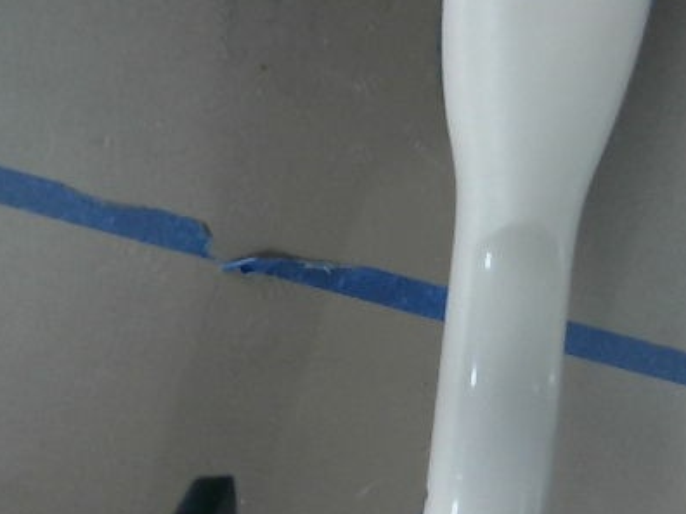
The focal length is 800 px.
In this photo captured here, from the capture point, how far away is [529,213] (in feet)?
0.51

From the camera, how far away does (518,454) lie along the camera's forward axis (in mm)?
160

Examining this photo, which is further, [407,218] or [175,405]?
[175,405]

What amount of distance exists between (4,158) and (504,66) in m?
0.13

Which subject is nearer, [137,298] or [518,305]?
[518,305]

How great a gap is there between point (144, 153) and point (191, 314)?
0.04 metres

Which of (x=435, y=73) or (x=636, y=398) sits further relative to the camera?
(x=636, y=398)

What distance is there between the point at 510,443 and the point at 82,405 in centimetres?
12.9

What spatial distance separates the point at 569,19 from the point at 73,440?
7.02 inches

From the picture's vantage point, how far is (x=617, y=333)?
220 mm

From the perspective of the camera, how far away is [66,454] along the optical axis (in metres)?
0.24

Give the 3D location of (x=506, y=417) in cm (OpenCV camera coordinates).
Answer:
(3.2, 3.2, 15.8)

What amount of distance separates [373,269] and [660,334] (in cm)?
8.2

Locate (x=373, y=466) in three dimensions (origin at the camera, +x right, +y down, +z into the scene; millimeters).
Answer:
(9, 61, 238)

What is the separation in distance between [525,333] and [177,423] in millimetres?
118

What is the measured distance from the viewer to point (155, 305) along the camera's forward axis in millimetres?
222

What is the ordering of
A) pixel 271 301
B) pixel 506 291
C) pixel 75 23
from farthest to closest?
pixel 271 301
pixel 75 23
pixel 506 291

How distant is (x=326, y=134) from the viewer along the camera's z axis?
7.98 inches

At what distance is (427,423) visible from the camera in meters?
0.23

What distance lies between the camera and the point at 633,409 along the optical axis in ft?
0.75

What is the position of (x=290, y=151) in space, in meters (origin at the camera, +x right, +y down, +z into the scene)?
(-0.013, -0.027, 0.205)

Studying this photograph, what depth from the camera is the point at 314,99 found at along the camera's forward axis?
200mm

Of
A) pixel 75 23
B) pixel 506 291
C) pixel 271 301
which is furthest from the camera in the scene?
pixel 271 301
